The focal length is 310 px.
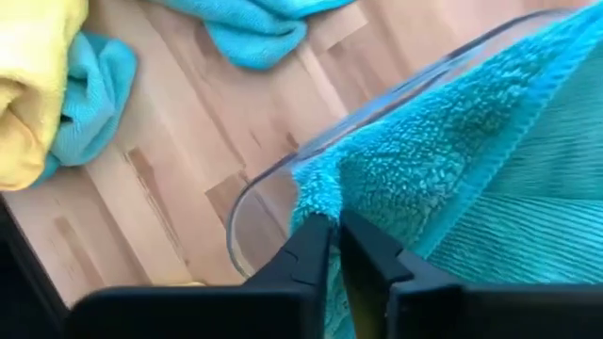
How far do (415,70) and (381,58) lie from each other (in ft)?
0.082

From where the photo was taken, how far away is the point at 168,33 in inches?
9.60

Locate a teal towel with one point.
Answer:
(452,179)

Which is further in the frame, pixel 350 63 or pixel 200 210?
pixel 200 210

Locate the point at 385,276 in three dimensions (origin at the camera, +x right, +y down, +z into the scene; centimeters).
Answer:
(1.6, 2.2, 6.3)

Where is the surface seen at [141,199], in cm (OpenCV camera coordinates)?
(-14.3, 2.5, 26.3)

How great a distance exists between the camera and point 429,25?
21.1 centimetres

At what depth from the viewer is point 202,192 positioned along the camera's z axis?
0.253 meters

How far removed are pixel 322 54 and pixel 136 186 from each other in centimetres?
19.1

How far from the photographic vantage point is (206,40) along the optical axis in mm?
239

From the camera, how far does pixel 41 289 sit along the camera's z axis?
0.950 ft

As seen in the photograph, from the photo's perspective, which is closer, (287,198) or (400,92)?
(400,92)

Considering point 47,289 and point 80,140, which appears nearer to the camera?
point 80,140

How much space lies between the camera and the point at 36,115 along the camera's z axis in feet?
0.699

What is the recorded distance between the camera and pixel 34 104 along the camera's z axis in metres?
0.208

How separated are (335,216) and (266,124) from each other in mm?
153

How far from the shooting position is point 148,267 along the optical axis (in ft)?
0.882

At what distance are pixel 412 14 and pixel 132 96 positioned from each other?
0.749 ft
